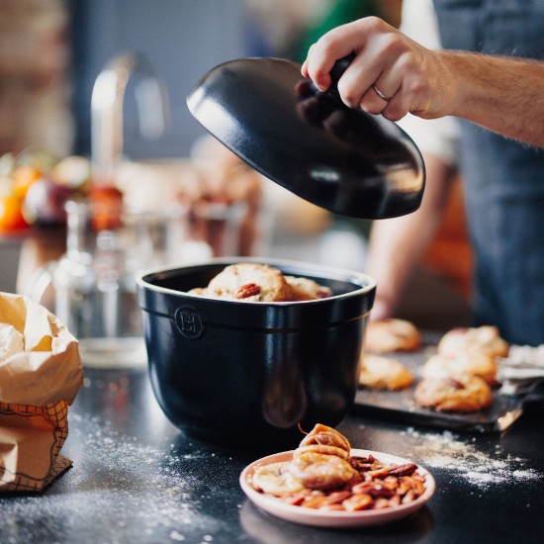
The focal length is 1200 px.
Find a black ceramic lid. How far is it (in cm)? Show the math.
Position in the image: (310, 137)
Edge pixels: (201, 80), (420, 199)
Size in pixels = √((420 - 201)² + (199 - 80)²) = 249 px
True size ≈ 19.3 cm
Distance = focal length · true size / size in pixels = 1200 · 19.3 / 249 = 93.0 cm
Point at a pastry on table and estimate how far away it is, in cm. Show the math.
Position in the image: (453, 394)
Edge pixels: (413, 394), (492, 394)
Size in pixels = 492 - 413 = 79 px
True size ≈ 7.1 cm
Distance = focal length · true size / size in pixels = 1200 · 7.1 / 79 = 107.8 cm
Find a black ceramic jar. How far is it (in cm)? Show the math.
Position in the image: (254, 354)
Edge pixels: (147, 354), (359, 354)
Size in pixels = 359 - 147 = 212 px
True size ≈ 16.9 cm
Distance = focal length · true size / size in pixels = 1200 · 16.9 / 212 = 95.7 cm
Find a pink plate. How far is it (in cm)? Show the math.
Position in the image: (333, 516)
Edge pixels: (246, 495), (426, 500)
Size in pixels = √((426 - 246)² + (500 - 495)²) = 180 px
True size ≈ 12.5 cm
Distance = focal length · true size / size in pixels = 1200 · 12.5 / 180 = 83.3 cm
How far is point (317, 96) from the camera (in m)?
0.967
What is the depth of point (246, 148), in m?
0.912
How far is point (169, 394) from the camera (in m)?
0.989
